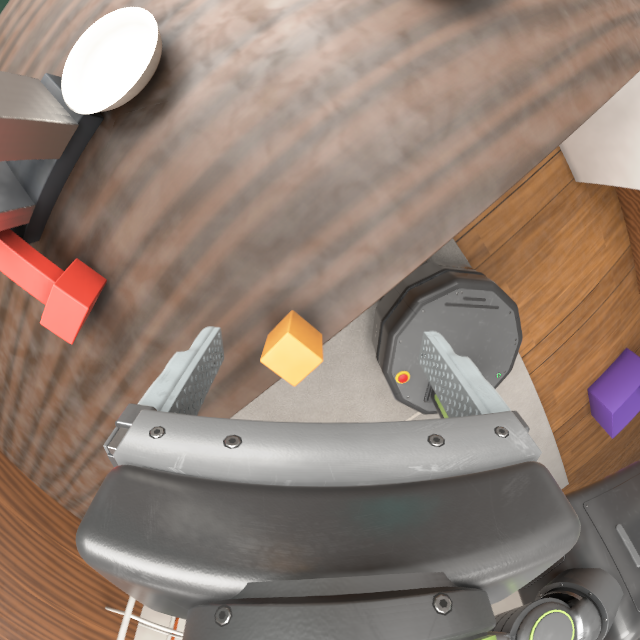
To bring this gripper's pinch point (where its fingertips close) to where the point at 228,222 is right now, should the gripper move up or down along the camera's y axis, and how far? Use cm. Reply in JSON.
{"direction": "up", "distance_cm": 10.1}

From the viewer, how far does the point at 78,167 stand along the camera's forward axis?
215 mm

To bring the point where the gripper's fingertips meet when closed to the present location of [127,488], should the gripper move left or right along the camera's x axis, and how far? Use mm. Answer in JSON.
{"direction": "left", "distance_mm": 42}

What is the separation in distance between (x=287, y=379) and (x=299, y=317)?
0.060 metres

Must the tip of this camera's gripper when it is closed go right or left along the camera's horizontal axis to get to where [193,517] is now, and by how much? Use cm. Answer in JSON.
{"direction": "left", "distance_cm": 2.6}

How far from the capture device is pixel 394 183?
23.7 centimetres

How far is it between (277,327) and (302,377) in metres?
0.055

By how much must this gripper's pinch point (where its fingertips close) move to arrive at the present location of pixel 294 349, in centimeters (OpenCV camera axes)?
(-2.2, 1.0, 8.2)

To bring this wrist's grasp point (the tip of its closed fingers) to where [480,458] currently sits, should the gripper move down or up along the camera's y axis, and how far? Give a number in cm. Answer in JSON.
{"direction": "down", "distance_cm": 2.0}

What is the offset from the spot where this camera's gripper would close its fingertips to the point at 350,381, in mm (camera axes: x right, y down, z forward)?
(125, 241, 1063)

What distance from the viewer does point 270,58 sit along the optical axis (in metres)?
0.188

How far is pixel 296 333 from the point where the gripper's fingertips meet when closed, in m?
0.089

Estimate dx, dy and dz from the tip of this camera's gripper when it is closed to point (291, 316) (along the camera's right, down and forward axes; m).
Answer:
(-0.027, -0.017, 0.106)

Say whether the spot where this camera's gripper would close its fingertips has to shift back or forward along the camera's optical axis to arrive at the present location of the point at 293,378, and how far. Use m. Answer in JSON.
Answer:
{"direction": "forward", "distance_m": 0.093}

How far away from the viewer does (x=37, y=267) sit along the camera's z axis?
0.199m

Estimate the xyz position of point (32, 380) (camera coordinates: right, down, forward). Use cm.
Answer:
(-47.6, 10.0, 33.0)

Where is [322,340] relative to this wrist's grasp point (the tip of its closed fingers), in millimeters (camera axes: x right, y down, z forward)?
(1, 6, 135)

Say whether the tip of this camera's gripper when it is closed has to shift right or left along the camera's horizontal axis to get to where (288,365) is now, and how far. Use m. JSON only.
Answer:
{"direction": "left", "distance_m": 0.028}

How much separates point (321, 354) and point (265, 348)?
0.164 ft

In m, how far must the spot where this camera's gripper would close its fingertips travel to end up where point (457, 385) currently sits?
0.075
